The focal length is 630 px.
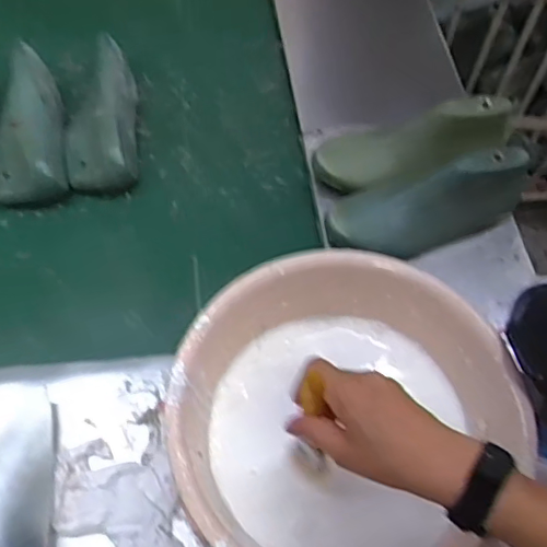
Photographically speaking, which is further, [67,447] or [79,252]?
[79,252]

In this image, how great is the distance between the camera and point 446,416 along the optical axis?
0.64 meters

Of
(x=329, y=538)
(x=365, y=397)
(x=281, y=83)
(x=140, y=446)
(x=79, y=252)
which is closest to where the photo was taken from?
(x=365, y=397)

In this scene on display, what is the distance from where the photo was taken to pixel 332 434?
471mm

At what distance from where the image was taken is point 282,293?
24.46 inches

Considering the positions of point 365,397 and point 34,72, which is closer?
point 365,397

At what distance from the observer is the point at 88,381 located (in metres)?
0.67

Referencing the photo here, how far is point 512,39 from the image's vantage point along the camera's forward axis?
1070mm

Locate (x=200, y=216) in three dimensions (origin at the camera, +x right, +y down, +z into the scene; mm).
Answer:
(-94, -75, 814)

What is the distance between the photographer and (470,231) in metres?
0.77

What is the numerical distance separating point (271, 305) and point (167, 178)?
1.019 feet

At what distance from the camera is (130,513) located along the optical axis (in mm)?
591

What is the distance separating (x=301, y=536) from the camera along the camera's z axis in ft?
1.86

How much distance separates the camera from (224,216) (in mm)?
814

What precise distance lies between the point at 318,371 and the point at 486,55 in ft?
2.78

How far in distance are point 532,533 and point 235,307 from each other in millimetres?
309

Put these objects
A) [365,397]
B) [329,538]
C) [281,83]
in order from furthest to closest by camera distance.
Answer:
1. [281,83]
2. [329,538]
3. [365,397]

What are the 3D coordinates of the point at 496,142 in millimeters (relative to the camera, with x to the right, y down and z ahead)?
(283, -166, 797)

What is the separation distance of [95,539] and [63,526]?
0.03 meters

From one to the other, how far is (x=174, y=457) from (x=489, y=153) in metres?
0.49

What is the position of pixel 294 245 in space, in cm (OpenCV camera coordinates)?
(2.7, -3.6, 80.5)

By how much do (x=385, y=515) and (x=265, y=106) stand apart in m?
0.59

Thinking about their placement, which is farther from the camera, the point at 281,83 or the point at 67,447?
the point at 281,83
